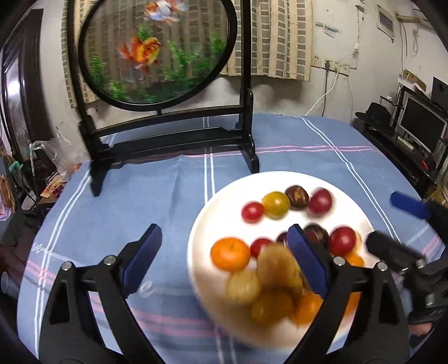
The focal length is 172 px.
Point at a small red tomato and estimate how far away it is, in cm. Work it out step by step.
Location: (252, 211)
Endpoints: (252, 201), (252, 223)
Size in the image = 223 - 201 = 22 px
Actual size ~ 3.0 cm
Distance from the camera = focal length * actual size / size in the image = 172 * 3.0 / 22 = 23.5 cm
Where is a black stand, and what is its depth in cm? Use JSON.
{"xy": [168, 140], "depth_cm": 33.7}
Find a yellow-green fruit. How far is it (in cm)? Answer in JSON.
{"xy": [275, 204], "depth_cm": 22.1}
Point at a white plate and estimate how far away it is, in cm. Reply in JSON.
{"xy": [221, 221], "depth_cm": 22.3}
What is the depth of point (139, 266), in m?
0.074
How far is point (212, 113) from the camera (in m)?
0.316
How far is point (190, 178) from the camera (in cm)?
31.5
